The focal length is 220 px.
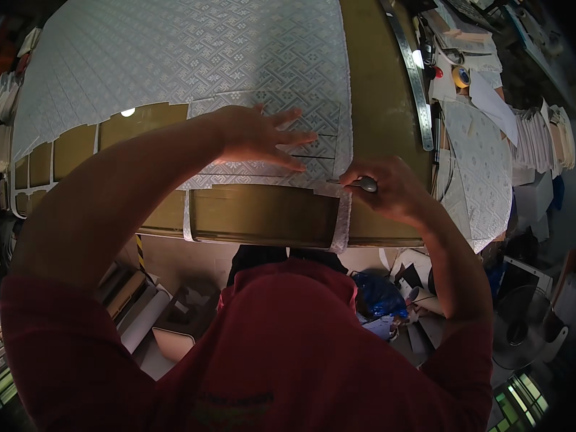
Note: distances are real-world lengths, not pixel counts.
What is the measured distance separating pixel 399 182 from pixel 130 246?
5.883 feet

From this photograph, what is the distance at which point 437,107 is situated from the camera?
1.158 feet

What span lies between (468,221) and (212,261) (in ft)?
4.690

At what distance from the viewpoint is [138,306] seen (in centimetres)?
120.9

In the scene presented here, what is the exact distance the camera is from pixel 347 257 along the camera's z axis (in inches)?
53.47

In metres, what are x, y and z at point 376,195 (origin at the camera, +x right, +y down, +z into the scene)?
(0.114, -0.026, 0.267)

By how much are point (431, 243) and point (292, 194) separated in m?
0.238

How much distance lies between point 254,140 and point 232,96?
141mm

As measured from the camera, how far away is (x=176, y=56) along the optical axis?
0.327 metres

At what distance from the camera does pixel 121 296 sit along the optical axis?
1143mm

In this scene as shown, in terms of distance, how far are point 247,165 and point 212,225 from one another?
0.130m

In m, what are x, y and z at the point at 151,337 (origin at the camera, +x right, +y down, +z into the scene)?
(-0.883, 0.812, 1.084)

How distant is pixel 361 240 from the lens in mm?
393

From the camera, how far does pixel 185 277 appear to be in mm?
1444

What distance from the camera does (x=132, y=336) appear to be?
97.4 cm

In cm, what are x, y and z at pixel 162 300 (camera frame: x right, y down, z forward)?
(-90.8, 62.8, 135.2)

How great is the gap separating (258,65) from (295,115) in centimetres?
12.9

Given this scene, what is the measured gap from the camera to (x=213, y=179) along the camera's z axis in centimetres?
37.5
